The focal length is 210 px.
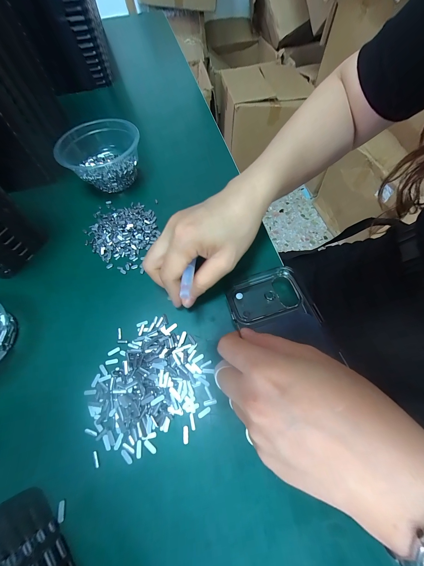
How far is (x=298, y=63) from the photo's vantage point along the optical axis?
1.396 metres

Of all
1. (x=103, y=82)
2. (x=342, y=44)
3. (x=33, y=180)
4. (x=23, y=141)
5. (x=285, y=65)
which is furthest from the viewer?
(x=285, y=65)

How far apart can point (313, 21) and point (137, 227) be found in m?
2.032

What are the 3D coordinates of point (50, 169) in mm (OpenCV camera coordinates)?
(-245, -173, 315)

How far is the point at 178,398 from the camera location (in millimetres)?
178

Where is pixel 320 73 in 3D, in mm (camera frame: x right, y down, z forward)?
(603, -1165, 1154)

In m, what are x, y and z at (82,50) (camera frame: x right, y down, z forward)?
(-0.263, -0.472, 0.422)

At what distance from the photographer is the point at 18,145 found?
0.921 ft

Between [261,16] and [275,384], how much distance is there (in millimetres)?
2906

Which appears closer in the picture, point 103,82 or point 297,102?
point 103,82

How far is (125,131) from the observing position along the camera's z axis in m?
0.304

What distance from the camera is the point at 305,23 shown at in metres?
1.490

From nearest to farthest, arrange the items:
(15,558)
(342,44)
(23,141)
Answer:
(15,558), (23,141), (342,44)

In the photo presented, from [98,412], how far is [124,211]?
0.775 feet

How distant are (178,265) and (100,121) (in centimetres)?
28.6

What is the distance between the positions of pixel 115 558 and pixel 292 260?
45.6cm

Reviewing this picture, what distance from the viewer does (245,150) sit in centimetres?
116.0

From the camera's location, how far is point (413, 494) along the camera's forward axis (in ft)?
0.295

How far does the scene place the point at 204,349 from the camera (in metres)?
0.203

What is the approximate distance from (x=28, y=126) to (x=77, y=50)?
0.997 ft

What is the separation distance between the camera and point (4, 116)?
25.2 cm

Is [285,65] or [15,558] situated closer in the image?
[15,558]

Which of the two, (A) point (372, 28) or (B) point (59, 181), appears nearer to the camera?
(B) point (59, 181)
